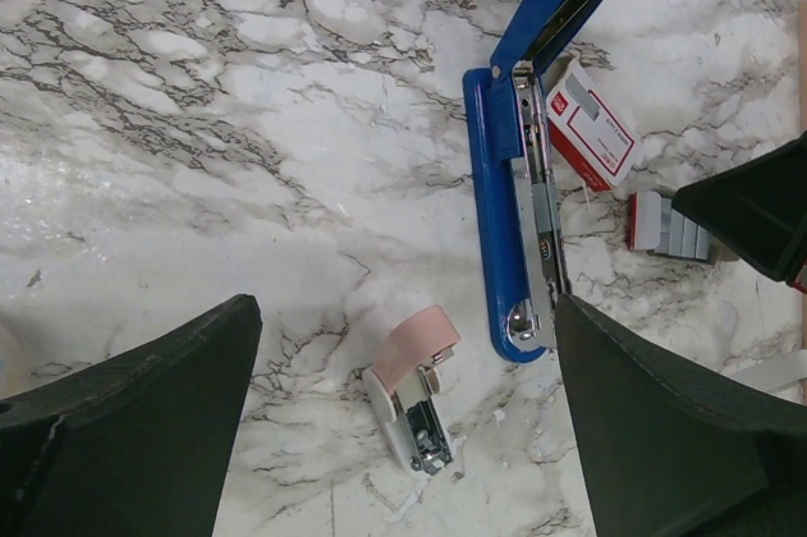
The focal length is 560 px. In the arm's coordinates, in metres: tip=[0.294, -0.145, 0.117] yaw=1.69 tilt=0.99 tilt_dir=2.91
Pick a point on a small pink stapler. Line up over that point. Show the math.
Small pink stapler: pixel (417, 345)
Spot straight below the gripper: (300, 286)
Gap right in the image ≈ 0.024 m
Gap up in the image ≈ -0.018 m
Image right, in the arm's axes = (cos(yaw), sin(yaw)) = (cos(1.69), sin(1.69)) = (-0.119, 0.993)
Image up, in the arm's axes = (-sin(yaw), cos(yaw)) = (-0.993, -0.119)
Move = gap right × image right + gap up × image up = 0.024 × (-0.119, 0.993) + (-0.018) × (-0.993, -0.119) = (0.015, 0.026) m
Goal = tip + move = (0.294, -0.145) + (0.015, 0.026) = (0.309, -0.119) m
Distance to move = √(0.015² + 0.026²) = 0.030 m
Lined up before the move (within 0.02 m)? 0.030 ≥ 0.02, so no
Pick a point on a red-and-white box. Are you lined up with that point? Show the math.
Red-and-white box: pixel (595, 141)
Spot straight below the gripper: (300, 286)
Gap right in the image ≈ 0.155 m
Gap up in the image ≈ 0.075 m
Image right, in the arm's axes = (cos(yaw), sin(yaw)) = (cos(1.69), sin(1.69)) = (-0.119, 0.993)
Image up, in the arm's axes = (-sin(yaw), cos(yaw)) = (-0.993, -0.119)
Move = gap right × image right + gap up × image up = 0.155 × (-0.119, 0.993) + 0.075 × (-0.993, -0.119) = (-0.093, 0.145) m
Goal = tip + move = (0.294, -0.145) + (-0.093, 0.145) = (0.201, 0.000) m
Distance to move = √((-0.093)² + 0.145²) = 0.172 m
Lined up (within 0.02 m)? 0.172 ≥ 0.02, so no
